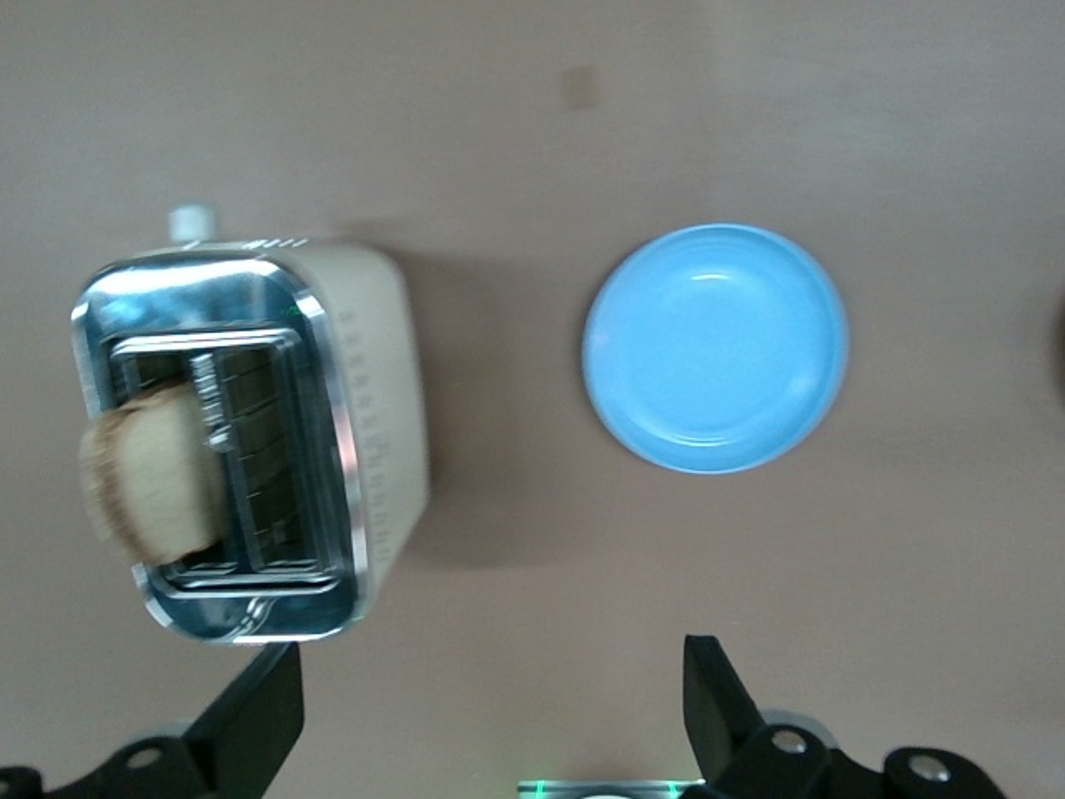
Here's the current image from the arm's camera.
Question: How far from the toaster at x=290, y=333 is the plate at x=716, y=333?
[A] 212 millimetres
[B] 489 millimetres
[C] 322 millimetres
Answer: [C] 322 millimetres

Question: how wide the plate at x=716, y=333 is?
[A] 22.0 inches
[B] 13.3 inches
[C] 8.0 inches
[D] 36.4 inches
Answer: [C] 8.0 inches

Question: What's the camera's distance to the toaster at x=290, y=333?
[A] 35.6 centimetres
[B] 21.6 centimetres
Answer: [A] 35.6 centimetres

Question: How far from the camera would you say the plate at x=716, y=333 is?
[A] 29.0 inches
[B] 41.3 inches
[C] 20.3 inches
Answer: [C] 20.3 inches

